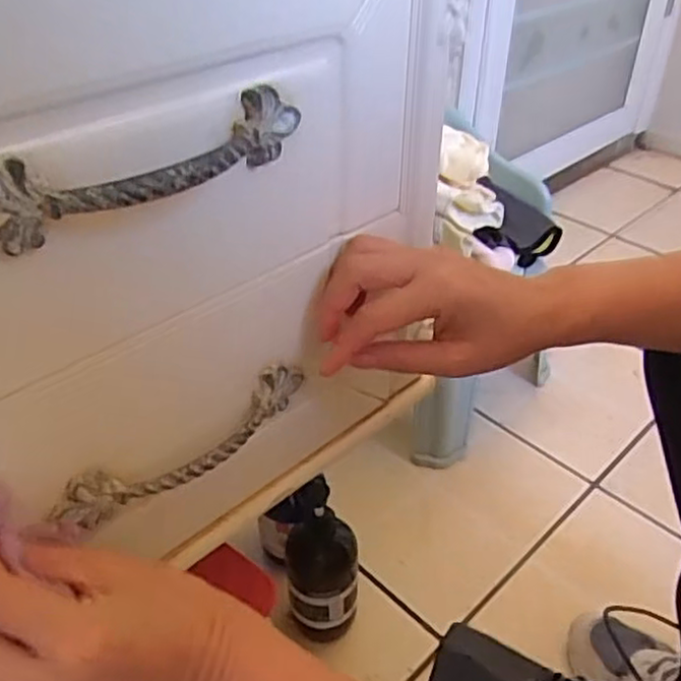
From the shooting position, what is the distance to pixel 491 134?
1.399 meters

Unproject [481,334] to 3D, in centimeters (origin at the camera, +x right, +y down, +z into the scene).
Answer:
(7.8, -0.3, 38.5)

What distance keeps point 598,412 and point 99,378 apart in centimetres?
90.6

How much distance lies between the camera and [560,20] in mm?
1331

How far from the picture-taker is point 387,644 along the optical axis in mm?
742

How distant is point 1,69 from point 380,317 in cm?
21.1

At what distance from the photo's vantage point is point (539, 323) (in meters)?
0.394

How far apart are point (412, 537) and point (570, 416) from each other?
0.373 metres

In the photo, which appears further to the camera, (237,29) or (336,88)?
(336,88)

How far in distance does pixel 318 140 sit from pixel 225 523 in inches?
9.61

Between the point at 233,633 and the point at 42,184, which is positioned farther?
the point at 233,633

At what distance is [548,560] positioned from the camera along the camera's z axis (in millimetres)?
831

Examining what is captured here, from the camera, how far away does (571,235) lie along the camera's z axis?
1.437 metres

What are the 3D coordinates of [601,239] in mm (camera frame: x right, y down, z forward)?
(546, -212, 1457)

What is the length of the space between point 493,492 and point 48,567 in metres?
0.697

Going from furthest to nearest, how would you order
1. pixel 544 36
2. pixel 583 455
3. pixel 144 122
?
1. pixel 544 36
2. pixel 583 455
3. pixel 144 122

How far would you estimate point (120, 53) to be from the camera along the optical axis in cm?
26.7

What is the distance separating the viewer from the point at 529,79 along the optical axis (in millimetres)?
1374

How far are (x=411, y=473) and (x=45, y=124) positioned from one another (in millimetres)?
737

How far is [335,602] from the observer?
69.1cm

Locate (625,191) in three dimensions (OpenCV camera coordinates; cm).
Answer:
(69.7, -36.4, 170.1)

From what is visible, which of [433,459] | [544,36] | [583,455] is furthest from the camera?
[544,36]

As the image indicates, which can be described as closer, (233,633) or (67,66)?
(67,66)
